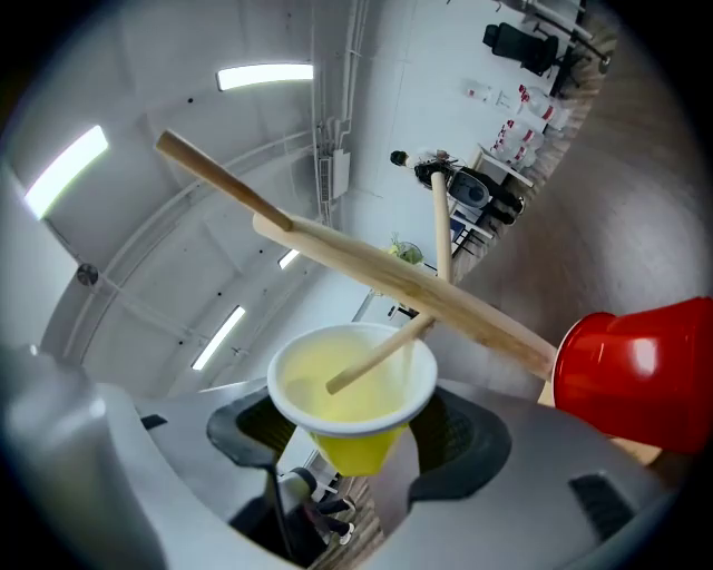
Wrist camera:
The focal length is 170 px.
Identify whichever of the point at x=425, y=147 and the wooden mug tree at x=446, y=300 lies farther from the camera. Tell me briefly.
The point at x=425, y=147.
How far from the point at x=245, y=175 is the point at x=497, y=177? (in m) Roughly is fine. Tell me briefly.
About 3.6 m.
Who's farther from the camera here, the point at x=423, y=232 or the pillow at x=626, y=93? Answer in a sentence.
This image doesn't seem to have a pillow in it.
